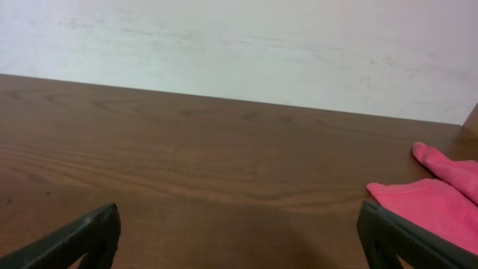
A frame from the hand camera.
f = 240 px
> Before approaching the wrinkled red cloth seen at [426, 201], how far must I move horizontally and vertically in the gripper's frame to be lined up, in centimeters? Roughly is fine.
The gripper should go 28 cm right and 17 cm down.
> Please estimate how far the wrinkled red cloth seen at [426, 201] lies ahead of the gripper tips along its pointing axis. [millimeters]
Approx. 214 mm.
